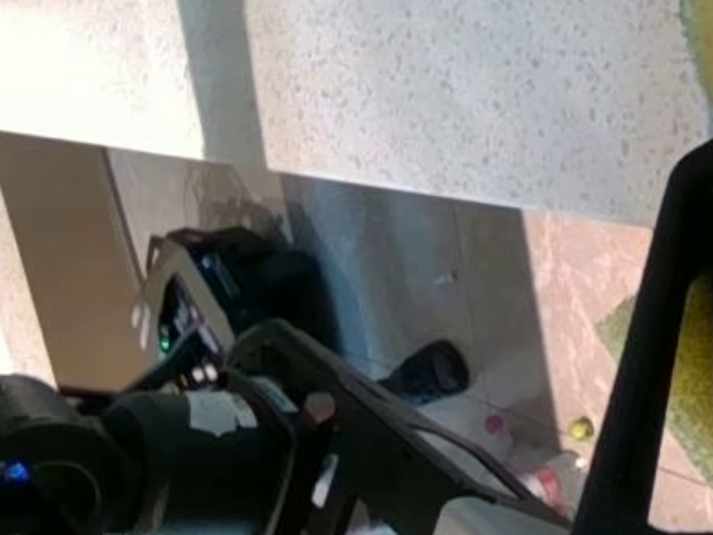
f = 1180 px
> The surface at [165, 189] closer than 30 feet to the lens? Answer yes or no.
yes
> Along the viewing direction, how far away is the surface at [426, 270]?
approximately 7.6 feet
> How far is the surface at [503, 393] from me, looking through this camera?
approximately 7.2 feet
